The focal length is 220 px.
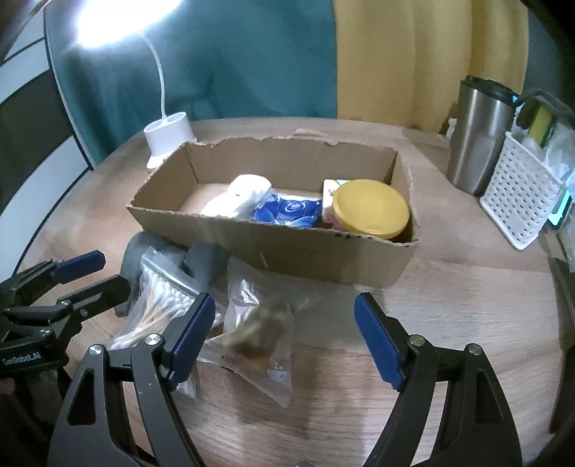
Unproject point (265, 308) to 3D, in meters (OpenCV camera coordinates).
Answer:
(-0.014, 0.049, 0.141)

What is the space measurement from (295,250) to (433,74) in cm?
44.6

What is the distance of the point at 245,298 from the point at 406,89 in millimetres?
450

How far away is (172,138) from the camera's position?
344 millimetres

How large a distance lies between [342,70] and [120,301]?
0.471 meters

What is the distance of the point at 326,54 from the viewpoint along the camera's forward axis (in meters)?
0.311

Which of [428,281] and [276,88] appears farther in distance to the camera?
[276,88]

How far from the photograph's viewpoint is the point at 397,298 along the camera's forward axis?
164mm

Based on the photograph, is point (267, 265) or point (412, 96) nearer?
point (267, 265)

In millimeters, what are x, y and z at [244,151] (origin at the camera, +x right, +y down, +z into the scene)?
(-48, -95, 238)

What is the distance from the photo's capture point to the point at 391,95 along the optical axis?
337 mm

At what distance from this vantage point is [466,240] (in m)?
0.189

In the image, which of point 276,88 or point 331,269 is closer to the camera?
point 331,269

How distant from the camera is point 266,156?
23.6cm

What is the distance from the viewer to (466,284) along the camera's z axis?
158 mm

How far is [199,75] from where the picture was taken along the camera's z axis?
1.263 ft

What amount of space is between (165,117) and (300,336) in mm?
428

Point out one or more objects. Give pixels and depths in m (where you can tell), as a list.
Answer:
- white perforated basket (518, 201)
- box (288, 248): 0.153 m
- steel tumbler (478, 140)
- yellow-lidded jar (370, 208): 0.143 m
- clear snack bag (259, 323)
- blue packet (288, 210): 0.215 m
